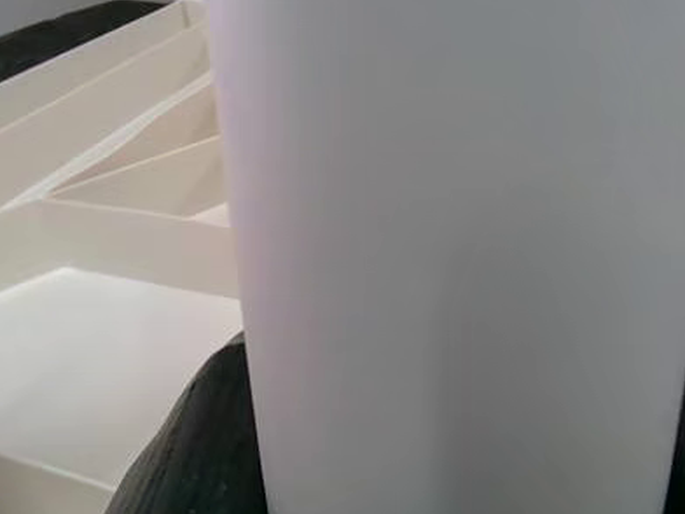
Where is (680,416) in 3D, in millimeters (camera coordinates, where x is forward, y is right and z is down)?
(59, 29, 14)

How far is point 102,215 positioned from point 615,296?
0.272 metres

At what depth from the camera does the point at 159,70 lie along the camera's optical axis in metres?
0.450

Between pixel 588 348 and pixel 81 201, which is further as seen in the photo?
pixel 81 201

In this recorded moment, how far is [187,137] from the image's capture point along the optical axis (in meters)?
0.366

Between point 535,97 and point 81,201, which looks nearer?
point 535,97

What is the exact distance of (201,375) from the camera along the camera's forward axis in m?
0.072

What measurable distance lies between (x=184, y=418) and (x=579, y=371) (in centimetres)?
3.6

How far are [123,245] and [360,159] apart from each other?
266 millimetres

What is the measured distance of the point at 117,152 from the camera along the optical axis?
330mm

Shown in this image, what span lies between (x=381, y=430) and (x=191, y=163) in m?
0.290

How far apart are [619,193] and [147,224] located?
0.849ft

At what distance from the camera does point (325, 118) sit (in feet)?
0.172

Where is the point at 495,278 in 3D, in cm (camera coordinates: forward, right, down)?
(5.1, 1.1, 0.2)

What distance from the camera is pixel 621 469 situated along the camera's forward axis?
0.054 m

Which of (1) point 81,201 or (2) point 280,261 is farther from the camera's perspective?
(1) point 81,201

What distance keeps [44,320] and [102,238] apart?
41 millimetres

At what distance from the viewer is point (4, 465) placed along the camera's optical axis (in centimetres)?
20.6

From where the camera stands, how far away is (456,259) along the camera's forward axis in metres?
0.051

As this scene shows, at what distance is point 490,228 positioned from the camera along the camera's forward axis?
0.167 ft

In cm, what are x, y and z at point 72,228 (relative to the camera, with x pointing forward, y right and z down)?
(30.6, -11.5, -1.2)
